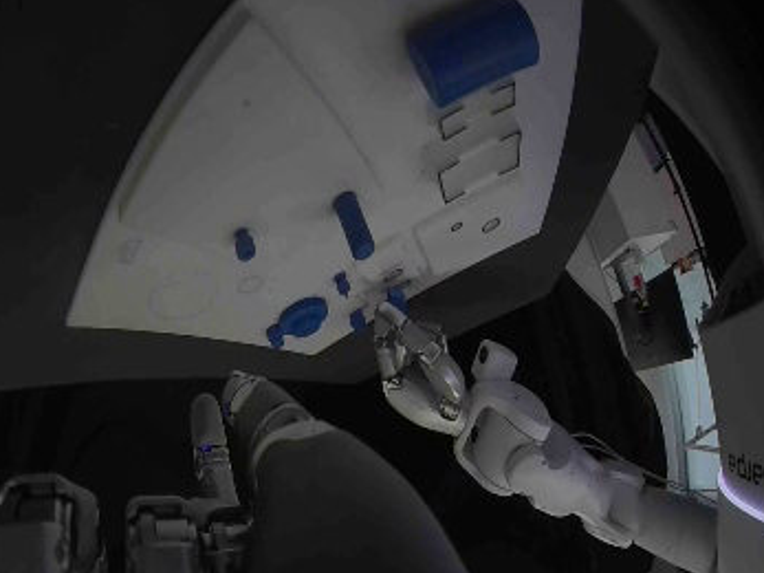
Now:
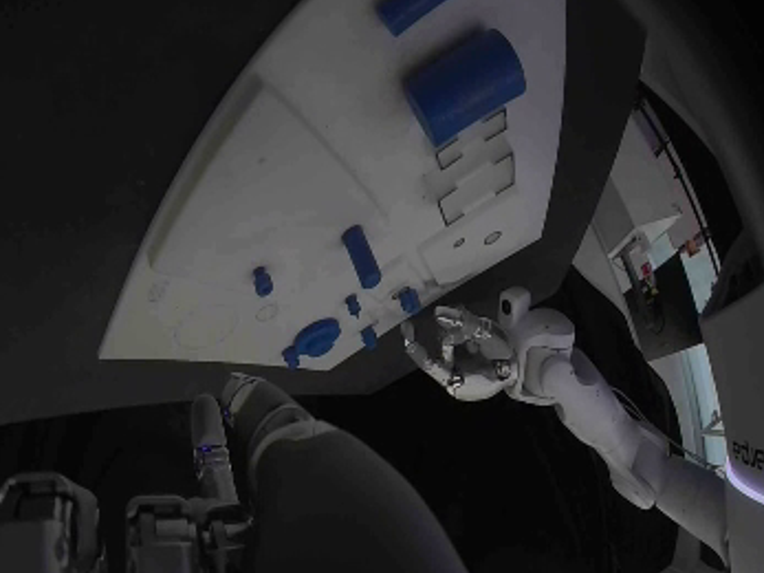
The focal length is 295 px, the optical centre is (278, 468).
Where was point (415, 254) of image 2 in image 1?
[410, 234]
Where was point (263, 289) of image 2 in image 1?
[244, 253]
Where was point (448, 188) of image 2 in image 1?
[449, 161]
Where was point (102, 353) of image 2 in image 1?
[70, 320]
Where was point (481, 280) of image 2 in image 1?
[474, 273]
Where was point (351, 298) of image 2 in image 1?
[340, 277]
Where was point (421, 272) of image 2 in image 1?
[415, 255]
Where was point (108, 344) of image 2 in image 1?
[77, 310]
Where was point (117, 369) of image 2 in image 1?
[87, 338]
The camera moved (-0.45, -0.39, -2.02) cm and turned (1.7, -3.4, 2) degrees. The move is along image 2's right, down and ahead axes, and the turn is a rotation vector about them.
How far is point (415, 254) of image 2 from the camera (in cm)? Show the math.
In image 1: (410, 234)
Lens distortion: too large to triangulate
Depth ≈ 25.6 cm
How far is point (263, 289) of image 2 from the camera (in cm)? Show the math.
In image 1: (244, 253)
Lens distortion: too large to triangulate
Depth ≈ 19.9 cm
